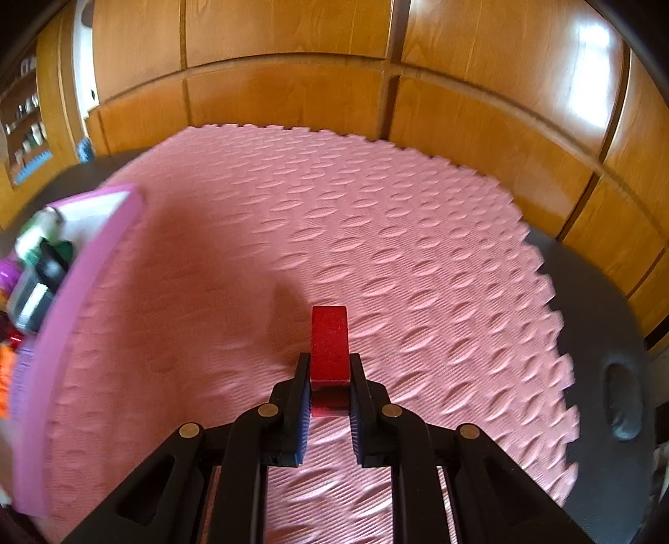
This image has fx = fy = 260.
Input: Estimate the distance that separates the red block at <330, 342> and the pink foam mat at <418, 250>.
[a] 0.029 meters [b] 0.061 meters [c] 0.276 meters [d] 0.130 meters
Output: [d]
Input: Tell me how far into the scene the red block at <330, 342> sits, measured from the camera.
[a] 0.057 meters [b] 0.103 meters
Output: [b]
Input: how much deeper in the frame is the spot at pixel <125, 374> than the spot at pixel <440, 431>
[a] 0.021 meters [b] 0.011 meters [c] 0.041 meters
Output: [c]
Input: Report the depth value at the pink foam mat at <418, 250>.
[a] 0.197 meters [b] 0.861 meters [c] 0.412 meters
Output: [a]
Input: How much farther from the viewer is the spot at pixel <496, 311> than the spot at pixel <488, 426>?
[a] 0.053 meters [b] 0.109 meters
Output: [a]
Input: What depth does the camera see the spot at pixel <314, 273> at?
[a] 0.172 meters [b] 0.259 meters
Output: [a]
Input: How far off is the spot at pixel <134, 368> from whoever took this picture?
[a] 0.232 meters [b] 0.116 meters [c] 0.029 meters [d] 0.058 meters
Output: [b]
Input: Depth reading at the spot at pixel <524, 360>?
[a] 0.556 meters [b] 1.103 meters [c] 0.142 meters [d] 0.281 meters
Output: [c]
